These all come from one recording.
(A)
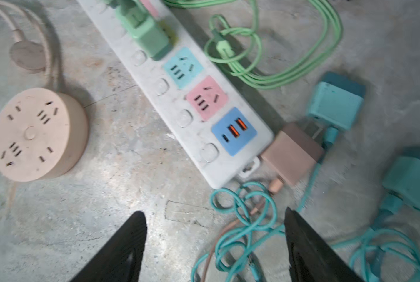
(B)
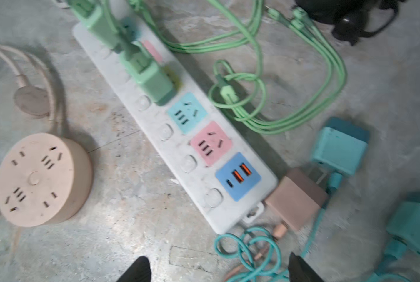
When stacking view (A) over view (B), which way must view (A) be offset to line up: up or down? down
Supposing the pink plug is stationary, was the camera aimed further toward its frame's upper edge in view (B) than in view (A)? yes
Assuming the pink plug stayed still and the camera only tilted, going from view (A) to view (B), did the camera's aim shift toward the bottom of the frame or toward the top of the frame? toward the top of the frame
